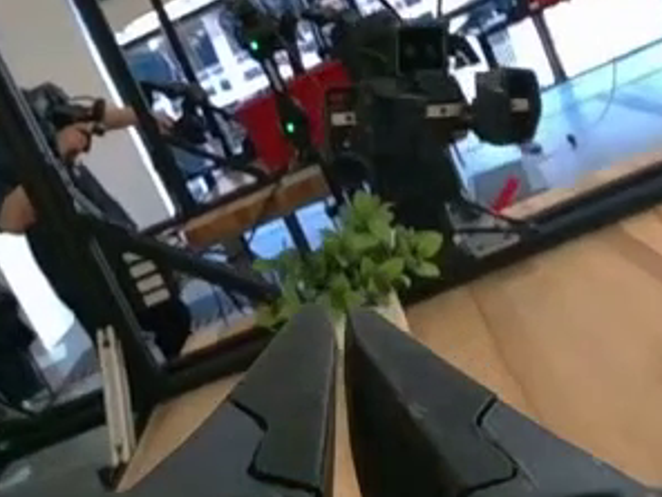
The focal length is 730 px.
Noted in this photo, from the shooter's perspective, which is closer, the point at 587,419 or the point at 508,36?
the point at 587,419

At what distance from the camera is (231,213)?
6.129 feet

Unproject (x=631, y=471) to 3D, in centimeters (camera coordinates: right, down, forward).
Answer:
(17.3, 12.9, 43.8)

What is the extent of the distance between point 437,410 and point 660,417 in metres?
0.455

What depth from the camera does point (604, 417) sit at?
1.625 feet

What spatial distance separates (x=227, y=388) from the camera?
806 mm

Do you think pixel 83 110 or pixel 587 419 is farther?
pixel 83 110

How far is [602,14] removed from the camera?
4.305 meters

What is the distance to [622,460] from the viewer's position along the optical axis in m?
0.451

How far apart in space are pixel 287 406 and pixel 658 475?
41.7cm

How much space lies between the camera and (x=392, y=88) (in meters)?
0.629

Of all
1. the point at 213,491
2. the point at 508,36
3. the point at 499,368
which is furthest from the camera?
the point at 508,36

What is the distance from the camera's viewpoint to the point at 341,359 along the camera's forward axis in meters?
0.096

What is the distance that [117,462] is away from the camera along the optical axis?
739 millimetres

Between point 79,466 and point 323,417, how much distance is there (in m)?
0.780

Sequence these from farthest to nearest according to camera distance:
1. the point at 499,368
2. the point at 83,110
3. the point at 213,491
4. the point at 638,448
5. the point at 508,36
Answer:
the point at 508,36 → the point at 83,110 → the point at 499,368 → the point at 638,448 → the point at 213,491

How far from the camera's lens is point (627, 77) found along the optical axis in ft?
14.405

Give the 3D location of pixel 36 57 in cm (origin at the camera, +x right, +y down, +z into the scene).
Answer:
(-148.7, -96.5, 353.5)

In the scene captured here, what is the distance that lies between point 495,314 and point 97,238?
1.417 feet

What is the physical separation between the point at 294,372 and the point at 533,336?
584mm

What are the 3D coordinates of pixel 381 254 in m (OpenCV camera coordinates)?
(0.042, 0.004, 0.635)

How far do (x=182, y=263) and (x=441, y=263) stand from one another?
0.286 m

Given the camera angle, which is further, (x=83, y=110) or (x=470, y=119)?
(x=83, y=110)
